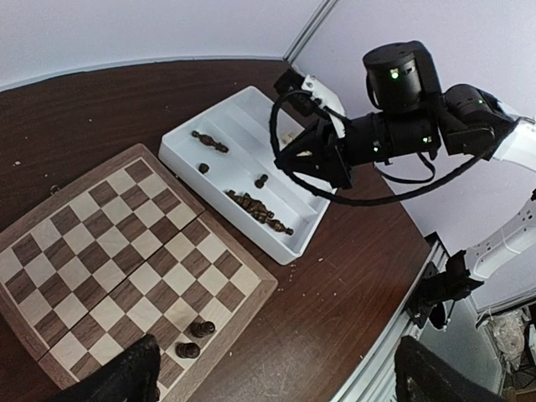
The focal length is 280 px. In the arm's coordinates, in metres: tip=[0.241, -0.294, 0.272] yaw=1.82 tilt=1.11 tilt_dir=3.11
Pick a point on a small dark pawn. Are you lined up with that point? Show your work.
Small dark pawn: pixel (187, 351)
Going straight down, the gripper lands at: (174, 367)
Offset right in the image ≈ 0.004 m
Offset up in the image ≈ 0.016 m
Image right, in the arm's axes = (cos(yaw), sin(yaw)) = (cos(1.82), sin(1.82)) = (-0.247, 0.969)
Image up, in the arm's axes = (-sin(yaw), cos(yaw)) = (-0.969, -0.247)
Move = offset right × image right + offset up × image up = 0.004 × (-0.247, 0.969) + 0.016 × (-0.969, -0.247) = (-0.016, 0.000) m
Target = tip + move = (0.241, -0.294) + (-0.016, 0.000) = (0.225, -0.294) m
Distance to move = √((-0.016)² + 0.000²) = 0.016 m
Lined up (within 0.02 m)? 0.016 < 0.02, so yes
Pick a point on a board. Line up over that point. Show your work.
Board: pixel (120, 260)
Going straight down, the gripper lands at: (174, 367)
Offset right in the image ≈ -0.082 m
Offset up in the image ≈ 0.109 m
Image right, in the arm's axes = (cos(yaw), sin(yaw)) = (cos(1.82), sin(1.82)) = (-0.247, 0.969)
Image up, in the arm's axes = (-sin(yaw), cos(yaw)) = (-0.969, -0.247)
Move = offset right × image right + offset up × image up = -0.082 × (-0.247, 0.969) + 0.109 × (-0.969, -0.247) = (-0.085, -0.106) m
Target = tip + move = (0.241, -0.294) + (-0.085, -0.106) = (0.156, -0.400) m
Distance to move = √((-0.085)² + (-0.106)²) = 0.136 m
Lined up to begin with (within 0.02 m)? 0.136 ≥ 0.02, so no
